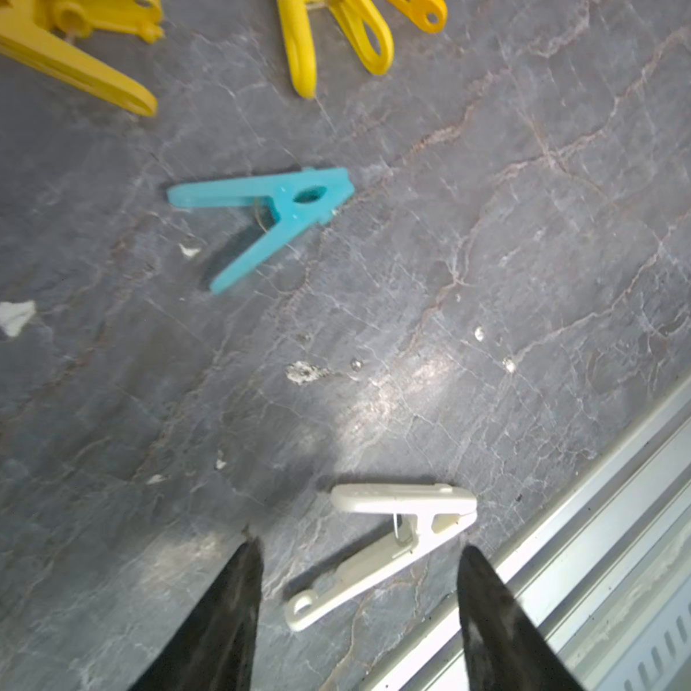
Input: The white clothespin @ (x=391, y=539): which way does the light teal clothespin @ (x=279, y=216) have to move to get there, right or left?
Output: Right.
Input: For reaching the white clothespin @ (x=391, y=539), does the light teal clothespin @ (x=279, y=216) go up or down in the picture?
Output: Down.
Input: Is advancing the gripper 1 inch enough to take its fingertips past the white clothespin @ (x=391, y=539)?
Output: No.
